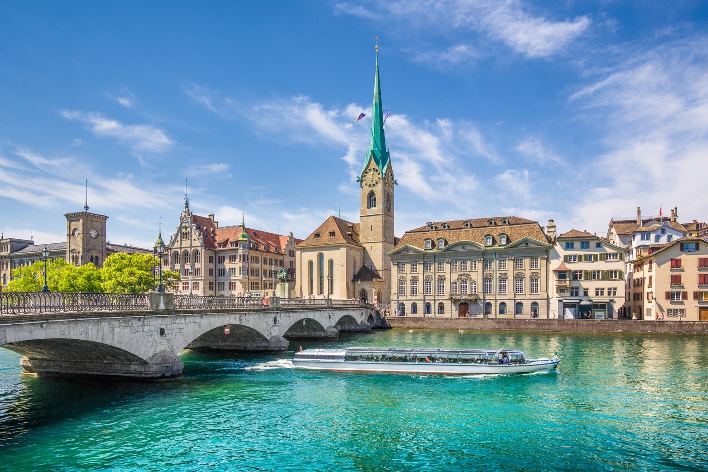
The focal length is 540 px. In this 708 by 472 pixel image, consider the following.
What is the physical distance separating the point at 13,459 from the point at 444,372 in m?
26.3

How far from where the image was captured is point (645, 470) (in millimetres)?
18641

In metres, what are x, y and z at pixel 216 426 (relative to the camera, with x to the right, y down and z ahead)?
(-6.01, 8.36, 23.70)

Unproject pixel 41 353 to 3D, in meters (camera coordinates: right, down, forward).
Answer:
(-19.01, 7.17, 32.91)

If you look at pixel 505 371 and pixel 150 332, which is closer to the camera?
pixel 150 332

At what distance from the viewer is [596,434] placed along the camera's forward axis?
22.7 metres

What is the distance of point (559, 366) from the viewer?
133ft

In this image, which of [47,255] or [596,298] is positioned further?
[596,298]

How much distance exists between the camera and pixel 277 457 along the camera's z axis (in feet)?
65.6

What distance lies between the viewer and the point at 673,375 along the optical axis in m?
36.0

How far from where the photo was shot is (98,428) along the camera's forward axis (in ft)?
75.9

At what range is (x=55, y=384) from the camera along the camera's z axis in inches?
1248

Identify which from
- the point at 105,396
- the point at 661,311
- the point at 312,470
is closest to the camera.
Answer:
the point at 312,470

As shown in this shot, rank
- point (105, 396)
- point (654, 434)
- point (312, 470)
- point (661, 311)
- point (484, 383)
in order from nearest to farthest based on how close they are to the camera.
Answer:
point (312, 470) → point (654, 434) → point (105, 396) → point (484, 383) → point (661, 311)

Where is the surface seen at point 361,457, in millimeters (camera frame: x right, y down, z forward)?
(264, 8175, 19953)

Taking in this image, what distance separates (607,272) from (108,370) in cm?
6495

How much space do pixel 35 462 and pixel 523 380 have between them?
27279mm

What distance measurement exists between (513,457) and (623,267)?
63741mm

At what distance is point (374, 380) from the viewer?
36.1m

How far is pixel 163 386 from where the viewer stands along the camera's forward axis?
31344 mm

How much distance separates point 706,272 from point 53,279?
82.3m

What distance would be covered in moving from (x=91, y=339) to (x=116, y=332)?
194 centimetres

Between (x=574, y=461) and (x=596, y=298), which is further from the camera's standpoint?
(x=596, y=298)
